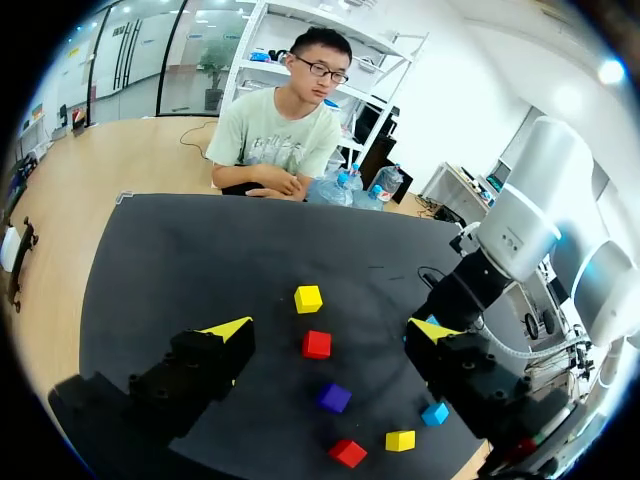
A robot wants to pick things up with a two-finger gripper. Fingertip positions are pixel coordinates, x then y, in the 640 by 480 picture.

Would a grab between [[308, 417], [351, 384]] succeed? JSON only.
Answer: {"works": true}

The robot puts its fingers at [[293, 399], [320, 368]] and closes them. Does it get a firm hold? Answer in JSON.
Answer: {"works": false, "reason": "misses"}

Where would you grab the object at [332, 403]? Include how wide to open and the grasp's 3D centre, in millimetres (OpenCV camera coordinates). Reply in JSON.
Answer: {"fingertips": [[304, 384], [351, 411]], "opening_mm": 76, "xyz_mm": [-1, 197, 216]}

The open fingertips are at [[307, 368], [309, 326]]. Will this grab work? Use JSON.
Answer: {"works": true}

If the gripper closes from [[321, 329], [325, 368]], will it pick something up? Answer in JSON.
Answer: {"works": true}

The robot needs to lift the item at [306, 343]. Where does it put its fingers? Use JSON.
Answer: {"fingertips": [[297, 365], [329, 331]]}

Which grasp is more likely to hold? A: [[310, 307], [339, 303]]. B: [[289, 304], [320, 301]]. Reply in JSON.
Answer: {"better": "B", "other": "finger_hits_object"}

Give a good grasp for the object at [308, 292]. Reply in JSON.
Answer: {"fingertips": [[302, 281], [310, 325]]}

